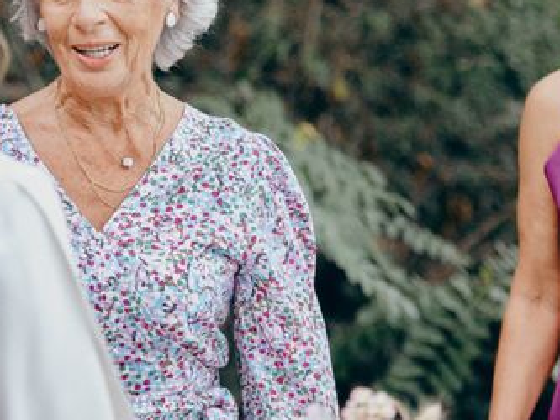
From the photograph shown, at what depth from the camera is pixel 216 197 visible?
10.8 ft

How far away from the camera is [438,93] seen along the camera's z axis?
7.26 m

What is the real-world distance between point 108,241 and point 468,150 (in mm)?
4232

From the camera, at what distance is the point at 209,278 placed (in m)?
3.23

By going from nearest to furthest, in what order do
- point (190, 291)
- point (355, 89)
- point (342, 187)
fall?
point (190, 291), point (342, 187), point (355, 89)

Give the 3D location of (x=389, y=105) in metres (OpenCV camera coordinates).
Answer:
(0.45, -0.43, 7.26)

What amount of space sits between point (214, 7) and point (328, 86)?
141 inches

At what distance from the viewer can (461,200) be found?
23.9 ft

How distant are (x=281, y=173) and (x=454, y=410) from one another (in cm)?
338

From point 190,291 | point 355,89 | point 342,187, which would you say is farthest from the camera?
point 355,89

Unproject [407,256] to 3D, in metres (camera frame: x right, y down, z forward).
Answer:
(0.50, 0.18, 7.00)

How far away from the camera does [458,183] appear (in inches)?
286

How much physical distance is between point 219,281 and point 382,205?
348 centimetres

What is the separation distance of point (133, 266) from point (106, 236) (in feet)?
0.27

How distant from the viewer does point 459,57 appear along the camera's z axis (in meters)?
7.26

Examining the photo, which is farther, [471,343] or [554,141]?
[471,343]

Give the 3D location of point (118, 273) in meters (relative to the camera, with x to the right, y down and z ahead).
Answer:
(-0.29, 0.11, 3.18)

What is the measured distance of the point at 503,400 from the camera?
138 inches

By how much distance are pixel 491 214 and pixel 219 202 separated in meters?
4.12

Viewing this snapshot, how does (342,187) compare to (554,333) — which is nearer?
(554,333)

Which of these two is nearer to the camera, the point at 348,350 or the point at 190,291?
the point at 190,291

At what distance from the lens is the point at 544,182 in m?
3.47

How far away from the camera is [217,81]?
6679mm
